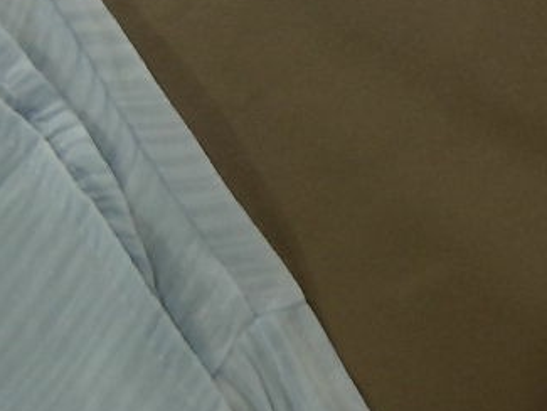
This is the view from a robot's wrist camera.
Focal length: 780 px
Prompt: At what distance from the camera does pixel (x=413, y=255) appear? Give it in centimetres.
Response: Roughly 16.6cm.

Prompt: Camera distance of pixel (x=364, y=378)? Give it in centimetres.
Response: Roughly 16.8cm.

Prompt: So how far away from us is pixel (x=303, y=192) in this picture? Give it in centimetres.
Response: Roughly 17.1cm.

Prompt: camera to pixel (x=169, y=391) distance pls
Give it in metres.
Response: Roughly 0.174m.

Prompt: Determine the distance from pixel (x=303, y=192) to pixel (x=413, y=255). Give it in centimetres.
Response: Roughly 2.6cm.

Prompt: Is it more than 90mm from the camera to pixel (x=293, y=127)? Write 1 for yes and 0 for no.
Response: 1

